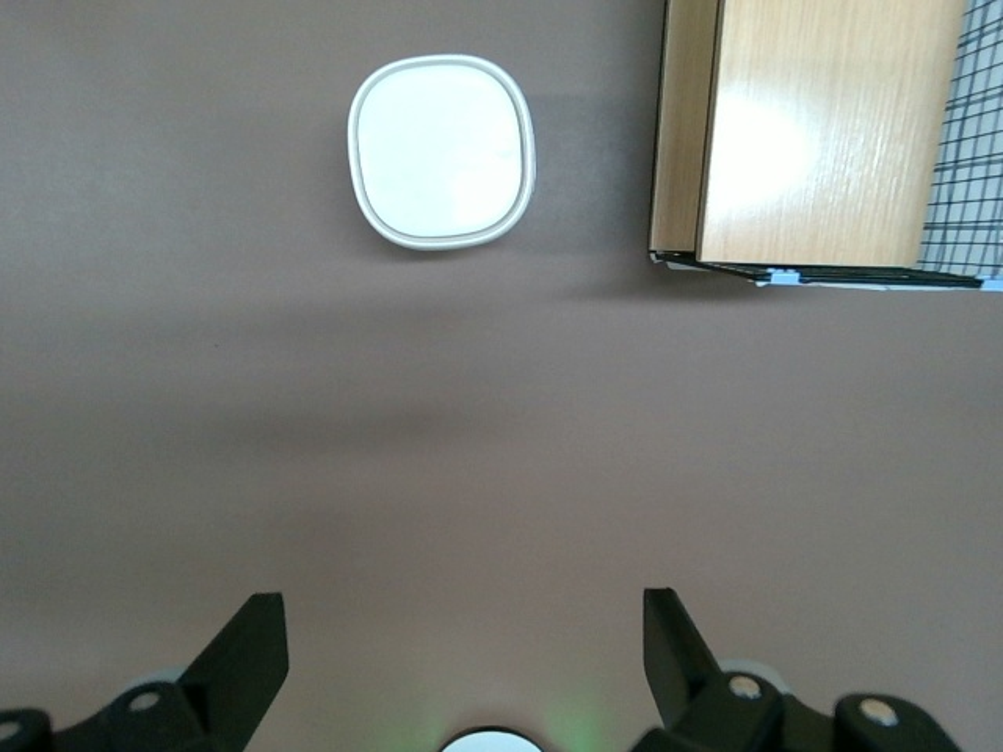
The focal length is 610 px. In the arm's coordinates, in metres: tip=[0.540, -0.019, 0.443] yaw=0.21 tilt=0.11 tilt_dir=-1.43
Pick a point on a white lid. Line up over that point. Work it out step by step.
White lid: pixel (441, 129)
Where the gripper would land: (503, 322)
Gap right in the picture ≈ -0.038 m
Gap up in the picture ≈ 0.157 m
Picture right, in the arm's axes = (cos(yaw), sin(yaw)) = (cos(0.21), sin(0.21)) = (0.978, 0.208)
Picture up, in the arm's axes = (-sin(yaw), cos(yaw)) = (-0.208, 0.978)
Move = gap right * picture right + gap up * picture up = -0.038 * (0.978, 0.208) + 0.157 * (-0.208, 0.978) = (-0.070, 0.146) m
New position = tip + move = (0.540, -0.019) + (-0.070, 0.146) = (0.470, 0.127) m
Distance to move = sqrt((-0.070)^2 + 0.146^2) = 0.162 m
Lined up to begin with (within 0.02 m)? 0.162 >= 0.02, so no
